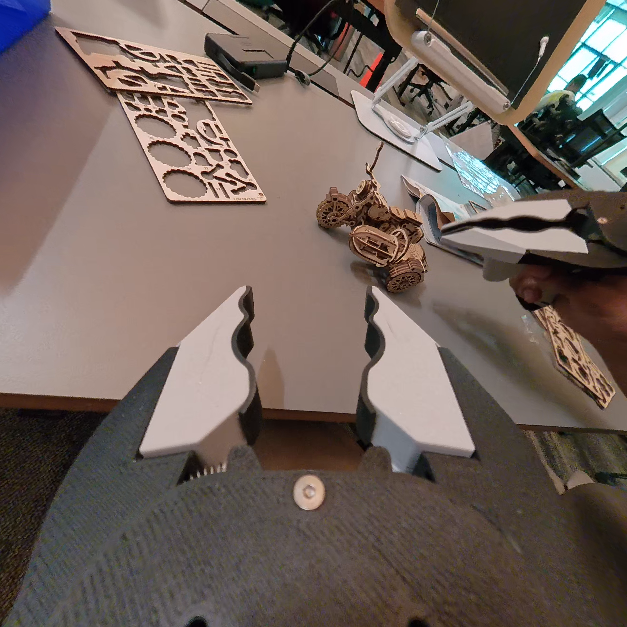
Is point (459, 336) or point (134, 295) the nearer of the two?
point (134, 295)

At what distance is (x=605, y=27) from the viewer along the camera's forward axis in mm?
4569

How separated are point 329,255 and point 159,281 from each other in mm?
155

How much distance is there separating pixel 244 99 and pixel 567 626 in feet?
1.476

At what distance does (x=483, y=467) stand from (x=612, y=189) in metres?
6.256

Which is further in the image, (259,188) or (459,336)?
(459,336)

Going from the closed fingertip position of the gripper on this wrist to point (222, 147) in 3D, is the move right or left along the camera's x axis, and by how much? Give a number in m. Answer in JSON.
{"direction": "left", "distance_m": 0.093}

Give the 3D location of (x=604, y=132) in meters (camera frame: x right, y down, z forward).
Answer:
(2.568, -1.602, 2.323)

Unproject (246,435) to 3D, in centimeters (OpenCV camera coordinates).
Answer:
(-1.8, 3.3, 7.2)

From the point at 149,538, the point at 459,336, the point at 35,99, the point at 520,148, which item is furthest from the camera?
the point at 520,148

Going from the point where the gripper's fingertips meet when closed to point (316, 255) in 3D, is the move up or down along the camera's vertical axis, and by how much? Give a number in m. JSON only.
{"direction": "up", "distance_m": 0.043}

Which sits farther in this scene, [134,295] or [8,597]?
[8,597]

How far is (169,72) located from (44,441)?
0.805 m

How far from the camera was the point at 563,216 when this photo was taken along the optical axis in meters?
0.220

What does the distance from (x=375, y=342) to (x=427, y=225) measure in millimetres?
378

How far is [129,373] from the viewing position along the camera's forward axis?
0.467 ft

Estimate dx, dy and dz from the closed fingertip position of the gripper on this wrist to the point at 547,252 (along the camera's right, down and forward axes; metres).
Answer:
(0.183, -0.033, 0.054)

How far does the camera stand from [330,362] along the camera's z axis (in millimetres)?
205

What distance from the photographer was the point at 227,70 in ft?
1.152

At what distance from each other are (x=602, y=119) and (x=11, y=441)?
4117 mm

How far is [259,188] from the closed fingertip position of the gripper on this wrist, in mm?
165

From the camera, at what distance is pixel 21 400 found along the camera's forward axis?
124 mm

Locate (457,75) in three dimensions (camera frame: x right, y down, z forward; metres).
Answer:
(0.228, -0.378, 0.419)

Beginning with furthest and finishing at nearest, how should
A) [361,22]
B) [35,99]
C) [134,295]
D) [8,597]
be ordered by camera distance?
[361,22], [8,597], [35,99], [134,295]

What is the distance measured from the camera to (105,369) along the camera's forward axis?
139mm

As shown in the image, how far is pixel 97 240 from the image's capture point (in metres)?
0.169

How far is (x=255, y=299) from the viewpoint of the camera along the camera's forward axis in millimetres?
202
